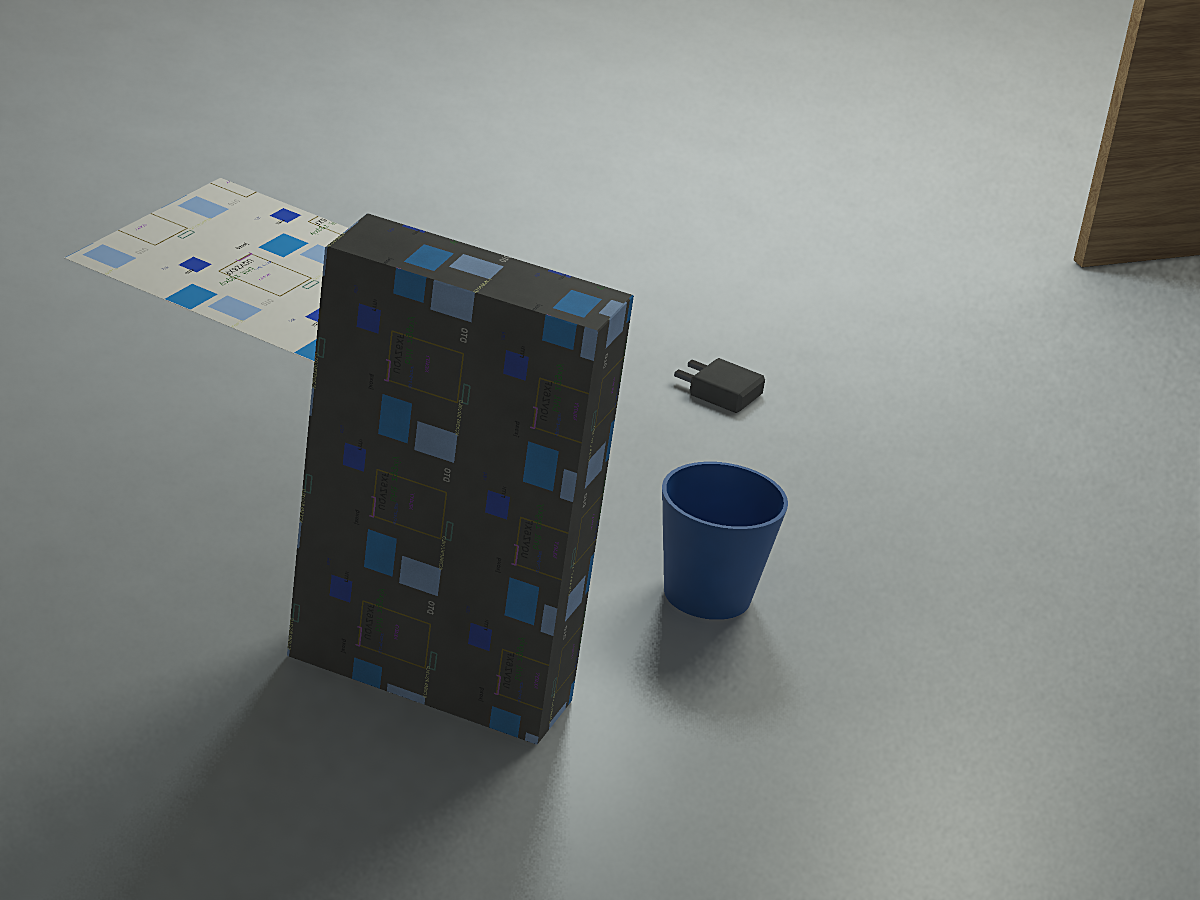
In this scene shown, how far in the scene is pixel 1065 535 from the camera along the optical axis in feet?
7.34

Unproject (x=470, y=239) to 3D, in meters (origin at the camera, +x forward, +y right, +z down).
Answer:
(2.533, -0.110, -0.179)

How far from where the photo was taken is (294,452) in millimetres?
2194

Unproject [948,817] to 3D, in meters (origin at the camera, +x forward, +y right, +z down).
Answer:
(1.911, 0.223, 0.235)

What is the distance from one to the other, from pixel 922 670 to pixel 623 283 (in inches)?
22.43

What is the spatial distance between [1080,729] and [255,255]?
82.7 cm

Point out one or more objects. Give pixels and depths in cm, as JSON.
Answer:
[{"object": "box", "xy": [454, 473], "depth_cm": 185.3}, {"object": "plug", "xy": [723, 384], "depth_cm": 233.2}]

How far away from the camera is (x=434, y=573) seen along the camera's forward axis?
6.208 feet

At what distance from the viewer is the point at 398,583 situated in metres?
1.91

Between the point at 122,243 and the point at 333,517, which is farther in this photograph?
the point at 122,243

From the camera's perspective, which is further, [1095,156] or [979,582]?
[1095,156]

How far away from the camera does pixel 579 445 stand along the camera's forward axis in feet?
5.93

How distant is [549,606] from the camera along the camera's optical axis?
186.8 centimetres

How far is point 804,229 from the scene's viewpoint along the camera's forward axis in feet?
8.65

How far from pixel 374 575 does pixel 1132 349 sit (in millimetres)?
863

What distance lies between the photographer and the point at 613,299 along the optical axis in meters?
1.81

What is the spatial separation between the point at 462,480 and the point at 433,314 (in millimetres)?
112

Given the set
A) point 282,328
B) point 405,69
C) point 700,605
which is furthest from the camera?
point 405,69
